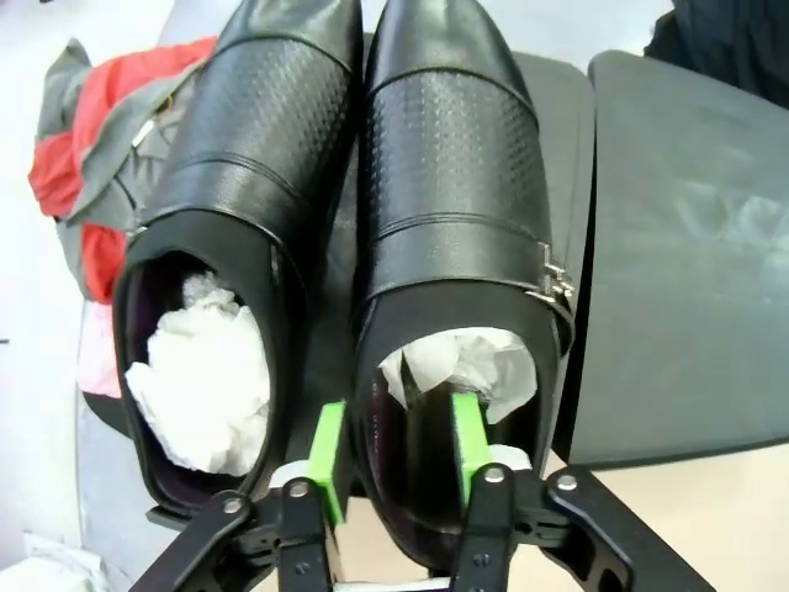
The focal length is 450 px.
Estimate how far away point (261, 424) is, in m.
0.164
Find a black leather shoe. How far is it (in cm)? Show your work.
Location: (456, 216)
Edge pixels: (355, 283), (560, 287)
Size in pixels = √((560 - 355)² + (287 - 283)²) = 205 px
Actual size ≈ 7.2 cm
Distance from the camera = focal length · actual size / size in pixels = 450 · 7.2 / 205 = 15.8 cm
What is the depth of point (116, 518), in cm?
111.2
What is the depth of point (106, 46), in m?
1.385
